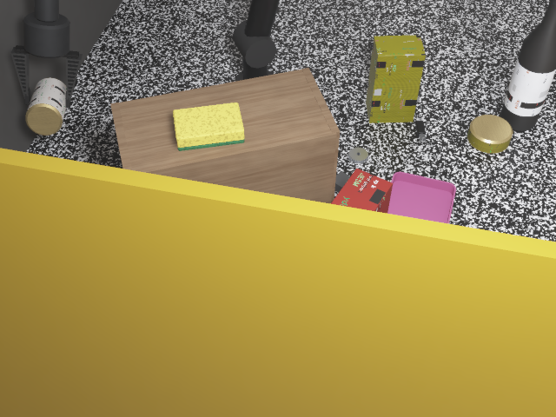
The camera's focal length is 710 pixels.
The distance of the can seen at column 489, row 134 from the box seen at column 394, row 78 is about 0.22 m.
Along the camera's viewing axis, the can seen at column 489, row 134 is 1.42 m out.
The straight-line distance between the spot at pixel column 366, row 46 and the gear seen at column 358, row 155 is 0.36 m.
